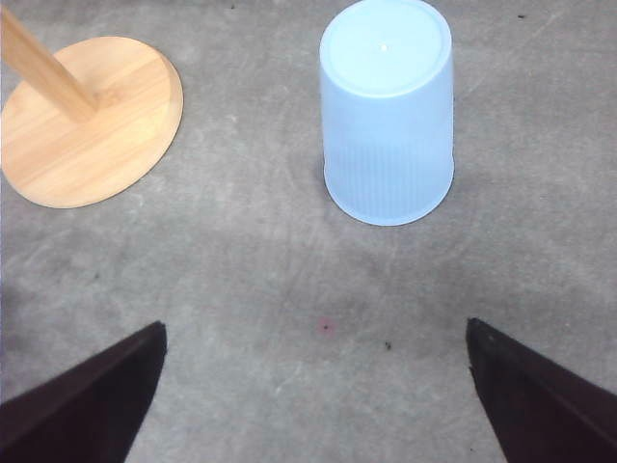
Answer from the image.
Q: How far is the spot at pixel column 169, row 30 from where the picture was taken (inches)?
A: 14.4 in
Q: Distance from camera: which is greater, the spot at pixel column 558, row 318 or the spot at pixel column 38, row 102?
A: the spot at pixel column 38, row 102
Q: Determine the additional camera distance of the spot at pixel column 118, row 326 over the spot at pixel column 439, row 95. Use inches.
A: 3.4 in
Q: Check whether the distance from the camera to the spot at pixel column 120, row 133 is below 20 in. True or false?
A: true
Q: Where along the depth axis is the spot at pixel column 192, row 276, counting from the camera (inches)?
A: 11.1 in
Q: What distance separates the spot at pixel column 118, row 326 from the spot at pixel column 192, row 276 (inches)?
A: 2.2 in
